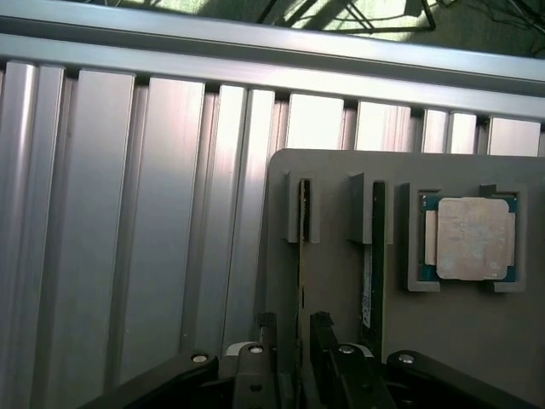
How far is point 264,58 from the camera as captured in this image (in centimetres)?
19.2

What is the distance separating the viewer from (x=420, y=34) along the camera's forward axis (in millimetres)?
1049

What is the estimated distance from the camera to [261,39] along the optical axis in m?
0.192

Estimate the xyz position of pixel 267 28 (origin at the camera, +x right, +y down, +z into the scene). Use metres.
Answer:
(-0.002, -0.104, 0.192)

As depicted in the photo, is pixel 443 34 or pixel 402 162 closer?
pixel 402 162

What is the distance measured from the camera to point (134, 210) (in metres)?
0.187

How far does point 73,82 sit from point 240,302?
157mm

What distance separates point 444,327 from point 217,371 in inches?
5.73

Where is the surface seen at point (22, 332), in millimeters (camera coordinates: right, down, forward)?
(-137, 68, 183)

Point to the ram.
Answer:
[302, 255]

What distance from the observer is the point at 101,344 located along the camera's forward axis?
18.4 centimetres

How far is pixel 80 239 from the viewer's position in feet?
0.604

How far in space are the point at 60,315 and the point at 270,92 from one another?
0.171 meters

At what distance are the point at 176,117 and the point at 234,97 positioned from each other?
3.4cm

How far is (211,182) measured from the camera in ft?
0.618

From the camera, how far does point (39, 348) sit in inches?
7.19

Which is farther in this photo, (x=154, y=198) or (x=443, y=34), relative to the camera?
(x=443, y=34)

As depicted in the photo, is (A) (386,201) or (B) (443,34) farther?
(B) (443,34)
